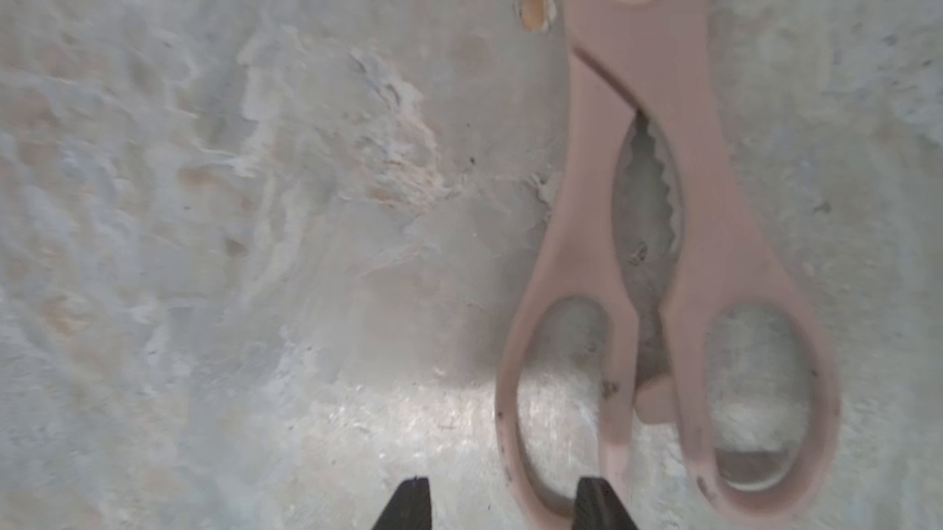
<question>In tool terms, how much left/right and up/down until the tool tip points at the pale pink scissors at pixel 630,37? Measure in centimeters. Reply in plain English.</question>
<answer>You'd go 2.3 cm to the right and 7.8 cm up.</answer>
<question>What forward advance puts the fingertips level with the pale pink scissors at pixel 630,37? Measure in centimeters. Reply in plain English.</question>
<answer>The pale pink scissors at pixel 630,37: 3.3 cm.</answer>
